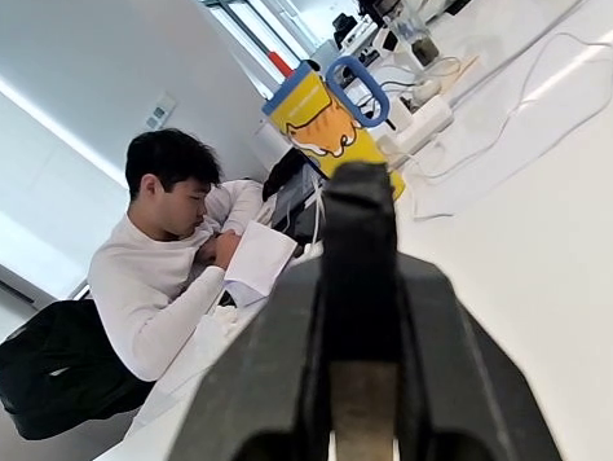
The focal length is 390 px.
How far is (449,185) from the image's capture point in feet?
1.448

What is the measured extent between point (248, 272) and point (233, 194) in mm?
699

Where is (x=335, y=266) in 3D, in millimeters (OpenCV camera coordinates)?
(5, 7, 72)

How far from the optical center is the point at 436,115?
22.61 inches

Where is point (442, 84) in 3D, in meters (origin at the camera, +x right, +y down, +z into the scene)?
(0.256, -0.272, 0.726)

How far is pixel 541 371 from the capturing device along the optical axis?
0.204m

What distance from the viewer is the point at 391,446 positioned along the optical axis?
0.264ft

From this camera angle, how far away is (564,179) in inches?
11.69

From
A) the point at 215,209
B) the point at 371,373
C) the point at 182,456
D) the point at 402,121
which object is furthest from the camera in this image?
the point at 215,209

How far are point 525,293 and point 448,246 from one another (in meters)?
0.113

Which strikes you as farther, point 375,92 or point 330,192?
point 375,92

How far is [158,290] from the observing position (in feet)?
3.155

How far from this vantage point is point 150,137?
1.056 metres

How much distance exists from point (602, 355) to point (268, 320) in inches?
7.79

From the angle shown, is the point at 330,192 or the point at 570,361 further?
the point at 570,361

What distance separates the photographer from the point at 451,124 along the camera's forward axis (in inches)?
22.05

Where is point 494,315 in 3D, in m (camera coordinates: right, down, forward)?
(0.130, 0.059, 0.257)

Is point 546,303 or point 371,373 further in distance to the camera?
point 546,303

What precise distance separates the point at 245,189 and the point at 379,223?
127.4 centimetres

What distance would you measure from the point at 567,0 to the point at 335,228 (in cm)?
68.9

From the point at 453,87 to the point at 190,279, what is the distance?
2.589 feet

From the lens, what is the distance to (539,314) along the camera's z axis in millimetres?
230

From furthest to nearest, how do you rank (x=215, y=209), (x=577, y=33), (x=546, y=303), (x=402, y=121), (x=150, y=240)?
(x=215, y=209) → (x=150, y=240) → (x=402, y=121) → (x=577, y=33) → (x=546, y=303)
